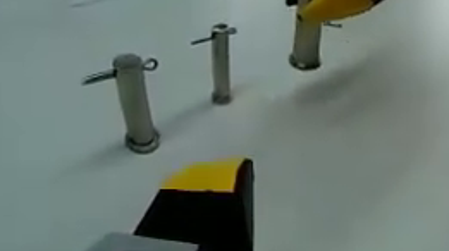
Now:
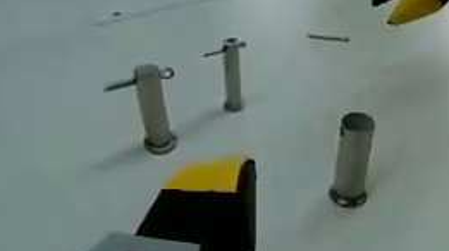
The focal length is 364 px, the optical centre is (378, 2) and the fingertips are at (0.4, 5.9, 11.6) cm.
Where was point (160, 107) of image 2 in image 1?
[143, 101]
